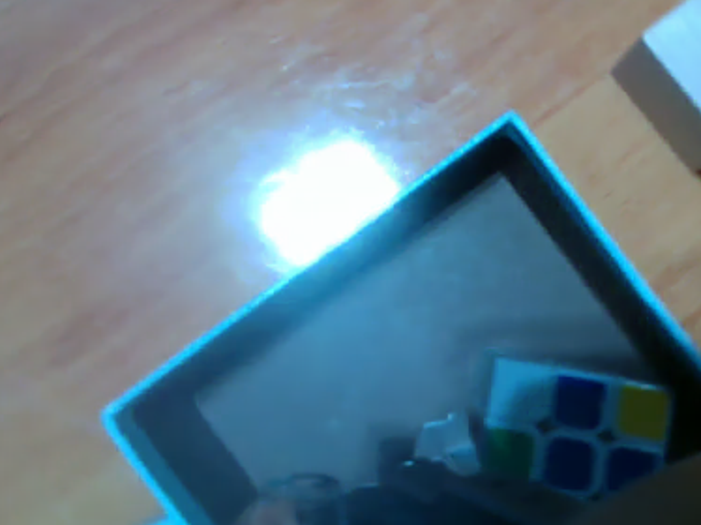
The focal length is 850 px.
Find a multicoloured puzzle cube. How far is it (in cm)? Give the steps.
Position in the image: (574, 420)
Endpoints: (485, 415), (662, 449)
Span in the image = √((662 - 485)² + (449 - 415)²) = 180 px
Actual span ≈ 5.5 cm
Depth = focal length · actual span / span in the image = 850 · 5.5 / 180 = 26.0 cm
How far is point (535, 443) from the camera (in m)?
0.253
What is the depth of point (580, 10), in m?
0.323
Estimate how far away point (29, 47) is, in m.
0.315
